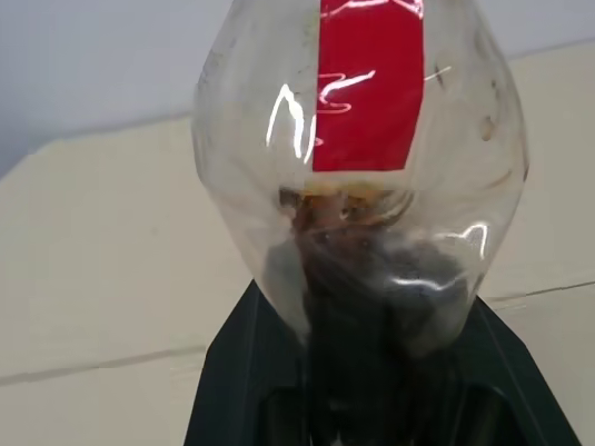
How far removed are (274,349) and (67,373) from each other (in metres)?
0.177

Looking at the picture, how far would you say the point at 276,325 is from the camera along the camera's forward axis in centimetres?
6.9

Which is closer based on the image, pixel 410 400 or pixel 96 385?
pixel 410 400

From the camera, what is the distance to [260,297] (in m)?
0.074

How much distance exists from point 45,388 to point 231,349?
17.4cm

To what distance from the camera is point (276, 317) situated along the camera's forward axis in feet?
0.230

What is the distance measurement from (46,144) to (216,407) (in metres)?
0.592

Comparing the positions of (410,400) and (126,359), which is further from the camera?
(126,359)

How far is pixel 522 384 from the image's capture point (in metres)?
0.063

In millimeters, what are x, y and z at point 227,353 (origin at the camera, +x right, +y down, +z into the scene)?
(-10, 19, 66)

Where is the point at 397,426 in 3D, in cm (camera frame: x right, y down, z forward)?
(1.5, 3.1, 6.6)

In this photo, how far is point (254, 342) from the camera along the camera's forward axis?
67mm

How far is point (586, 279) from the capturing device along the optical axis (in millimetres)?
181

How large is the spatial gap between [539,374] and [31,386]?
0.696ft

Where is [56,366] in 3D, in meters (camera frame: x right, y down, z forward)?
(-0.112, 0.067, 0.207)

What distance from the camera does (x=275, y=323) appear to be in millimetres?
70

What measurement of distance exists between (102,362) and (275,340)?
0.167 metres

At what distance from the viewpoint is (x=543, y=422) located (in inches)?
2.31

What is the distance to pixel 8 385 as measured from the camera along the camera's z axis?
20.4cm
